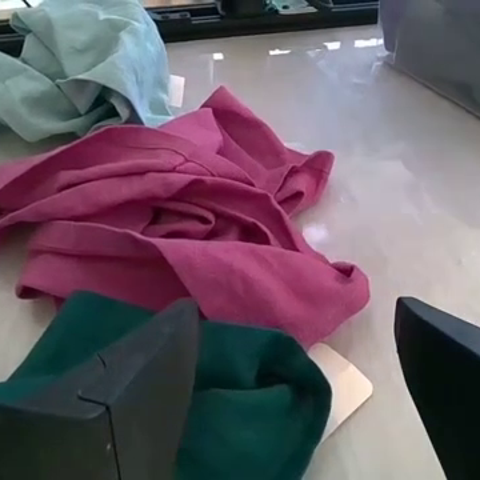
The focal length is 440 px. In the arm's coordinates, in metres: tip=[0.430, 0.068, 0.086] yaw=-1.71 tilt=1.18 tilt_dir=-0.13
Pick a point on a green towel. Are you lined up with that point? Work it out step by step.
Green towel: at (224, 399)
Spot straight below the gripper: (296, 435)
Offset right in the picture ≈ -0.026 m
Offset up in the picture ≈ 0.010 m
Picture right, in the arm's axes = (cos(yaw), sin(yaw)) = (cos(-1.71), sin(-1.71)) = (-0.139, -0.990)
Picture up, in the arm's axes = (-sin(yaw), cos(yaw)) = (0.990, -0.139)
Move = offset right · picture right + offset up · picture up = -0.026 · (-0.139, -0.990) + 0.010 · (0.990, -0.139) = (0.014, 0.024) m
New position = tip + move = (0.430, 0.068) + (0.014, 0.024) = (0.444, 0.092) m
Distance to move = √(0.014² + 0.024²) = 0.028 m
Lined up (within 0.02 m)? 0.028 ≥ 0.02, so no
